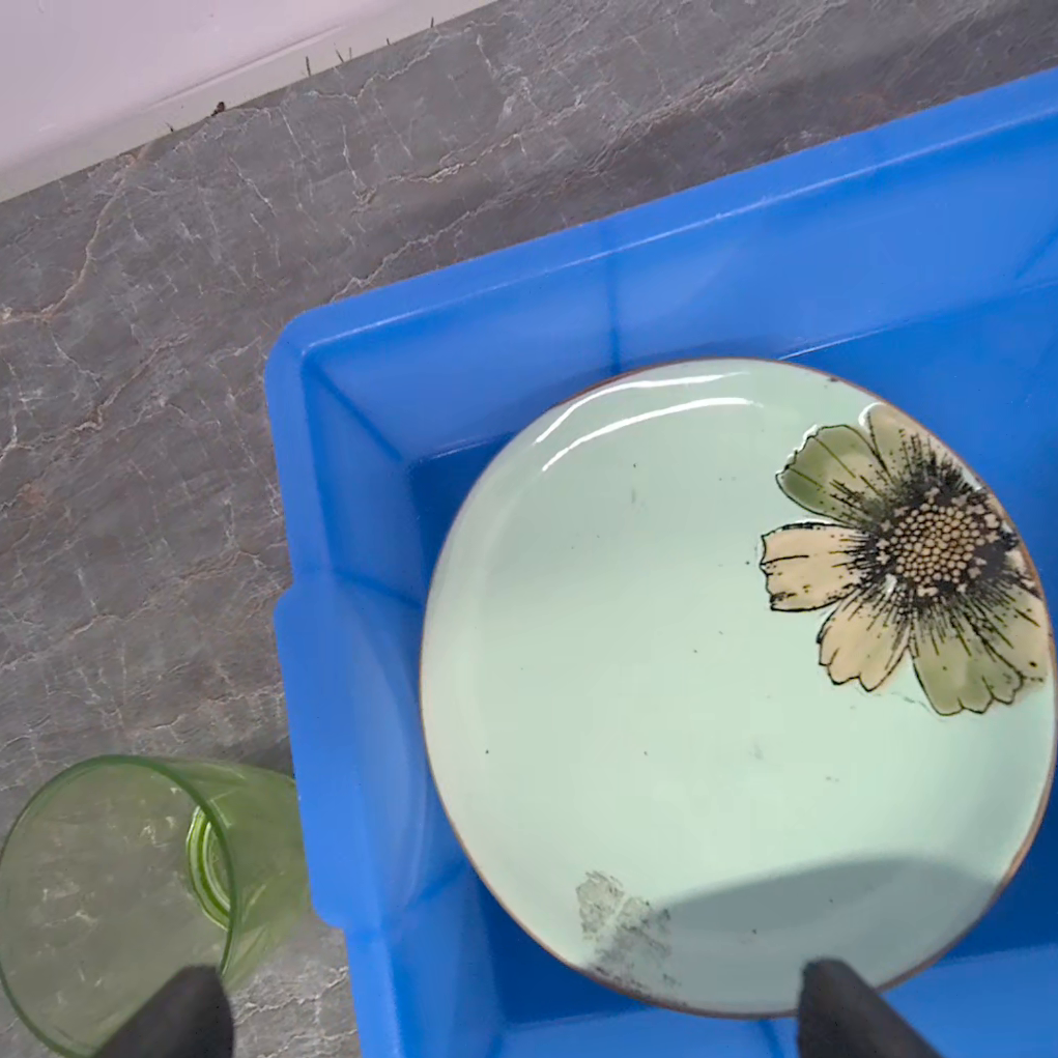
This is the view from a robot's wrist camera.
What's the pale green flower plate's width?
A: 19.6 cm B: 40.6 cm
A: 19.6 cm
